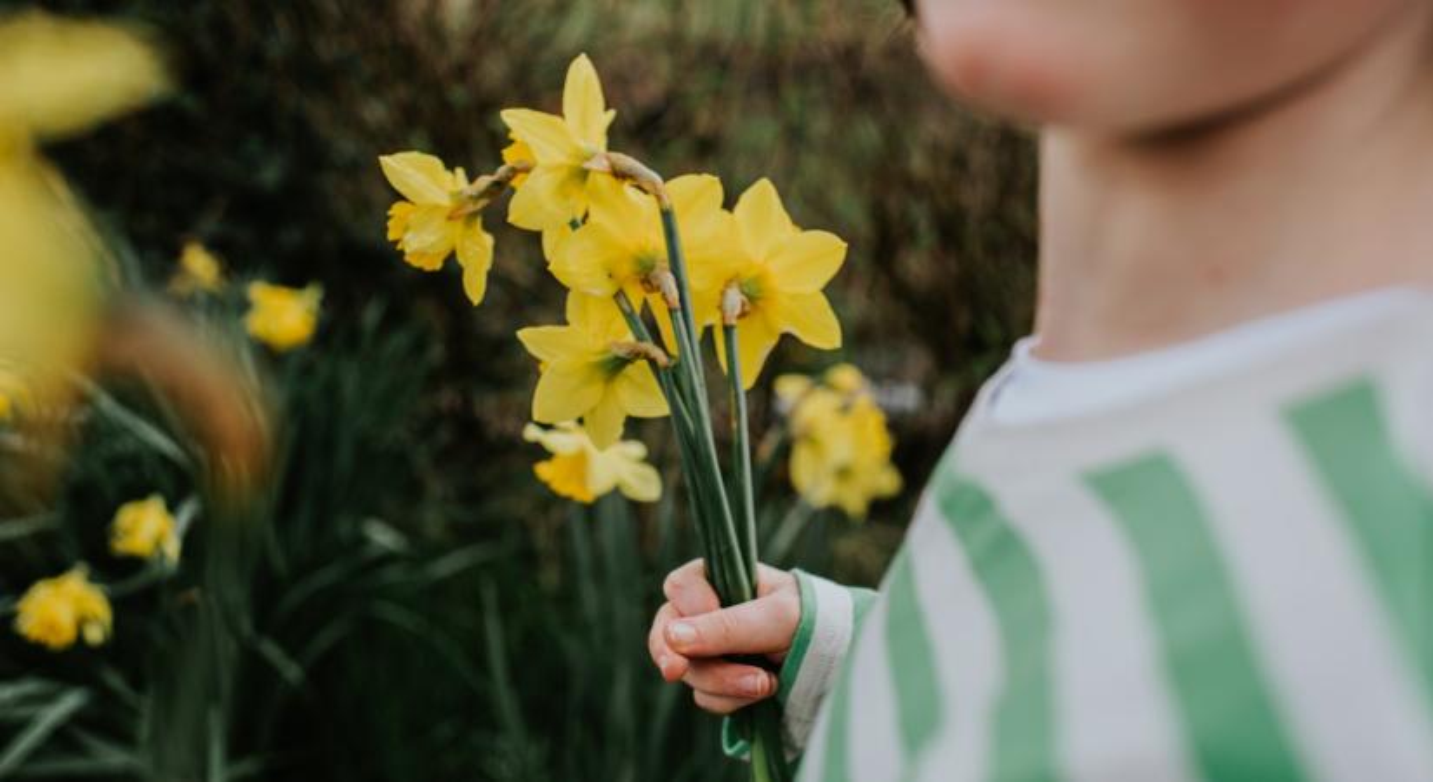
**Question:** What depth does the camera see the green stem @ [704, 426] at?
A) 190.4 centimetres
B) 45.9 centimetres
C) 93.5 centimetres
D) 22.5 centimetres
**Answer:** C

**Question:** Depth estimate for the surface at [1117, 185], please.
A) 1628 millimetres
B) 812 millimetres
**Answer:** B

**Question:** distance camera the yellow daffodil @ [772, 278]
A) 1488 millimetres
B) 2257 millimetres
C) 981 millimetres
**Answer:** C

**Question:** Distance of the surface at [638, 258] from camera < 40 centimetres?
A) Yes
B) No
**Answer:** B

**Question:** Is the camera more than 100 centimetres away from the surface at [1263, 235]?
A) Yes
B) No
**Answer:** B

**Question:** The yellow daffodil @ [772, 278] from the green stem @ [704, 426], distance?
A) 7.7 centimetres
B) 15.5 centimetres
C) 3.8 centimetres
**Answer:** A

